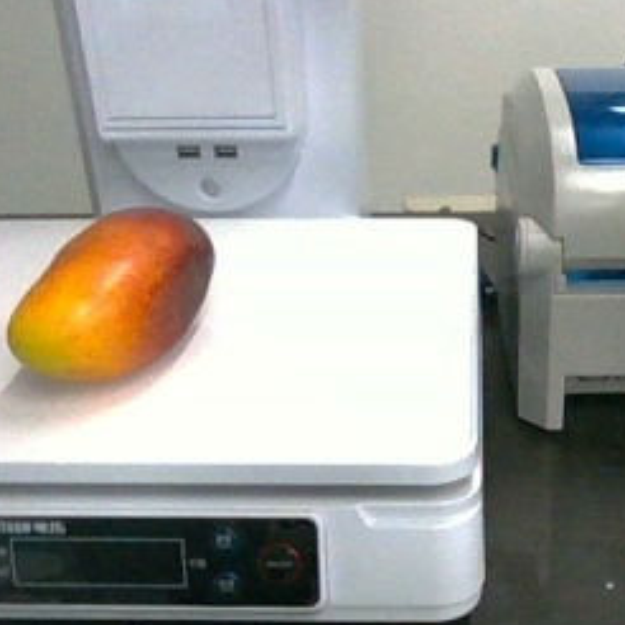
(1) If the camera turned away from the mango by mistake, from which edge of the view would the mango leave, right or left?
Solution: left
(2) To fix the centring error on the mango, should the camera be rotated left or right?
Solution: left
